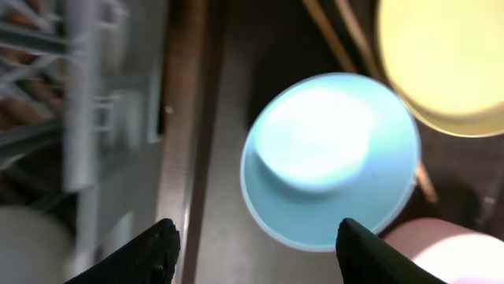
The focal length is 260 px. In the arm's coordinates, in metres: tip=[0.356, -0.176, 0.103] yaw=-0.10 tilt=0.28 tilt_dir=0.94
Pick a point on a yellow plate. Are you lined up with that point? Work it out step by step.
Yellow plate: at (442, 35)
Going straight down, the gripper lands at: (232, 154)
Gap right in the picture ≈ 0.165 m
Gap up in the picture ≈ 0.094 m
Picture right, in the arm's axes = (cos(yaw), sin(yaw)) = (cos(-0.10), sin(-0.10)) = (0.995, -0.100)
Picture up, in the arm's axes = (-sin(yaw), cos(yaw)) = (0.100, 0.995)
Move = gap right × picture right + gap up × picture up = 0.165 × (0.995, -0.100) + 0.094 × (0.100, 0.995) = (0.174, 0.077) m
New position = tip + move = (0.356, -0.176) + (0.174, 0.077) = (0.530, -0.099) m
Length of the move = √(0.174² + 0.077²) = 0.190 m
Lined up (within 0.02 m)? 0.190 ≥ 0.02, so no
